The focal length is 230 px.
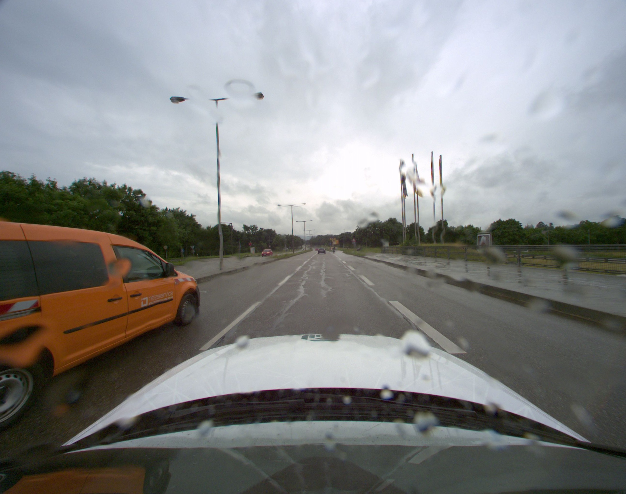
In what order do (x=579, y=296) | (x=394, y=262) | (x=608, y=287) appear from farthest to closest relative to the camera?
(x=394, y=262) > (x=608, y=287) > (x=579, y=296)

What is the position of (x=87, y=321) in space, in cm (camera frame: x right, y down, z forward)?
(-261, 86, 266)

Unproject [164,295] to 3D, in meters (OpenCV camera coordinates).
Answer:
(-2.43, 0.77, 3.71)

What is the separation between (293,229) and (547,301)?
141 ft

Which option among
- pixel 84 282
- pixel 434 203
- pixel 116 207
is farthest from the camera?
pixel 434 203

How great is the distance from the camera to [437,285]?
8.62 m

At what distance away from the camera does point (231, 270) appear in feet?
44.7

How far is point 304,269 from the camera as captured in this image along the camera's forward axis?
15268 mm

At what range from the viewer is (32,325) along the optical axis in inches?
84.8

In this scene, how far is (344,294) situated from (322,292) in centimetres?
70

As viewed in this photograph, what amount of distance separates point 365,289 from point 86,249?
23.7 feet

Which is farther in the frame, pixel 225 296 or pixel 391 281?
pixel 391 281

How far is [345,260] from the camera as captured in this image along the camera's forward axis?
80.6ft

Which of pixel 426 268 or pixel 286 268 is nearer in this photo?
pixel 426 268

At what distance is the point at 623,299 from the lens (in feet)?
16.6

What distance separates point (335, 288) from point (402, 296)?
247cm

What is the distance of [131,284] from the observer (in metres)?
3.37

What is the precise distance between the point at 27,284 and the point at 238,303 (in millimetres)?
4309

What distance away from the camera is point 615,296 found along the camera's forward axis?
5.37 meters

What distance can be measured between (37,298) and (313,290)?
6584 mm

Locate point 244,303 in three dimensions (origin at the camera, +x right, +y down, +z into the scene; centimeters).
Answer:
(-195, 153, 627)

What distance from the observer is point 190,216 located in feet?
229

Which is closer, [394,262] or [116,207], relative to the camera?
[394,262]
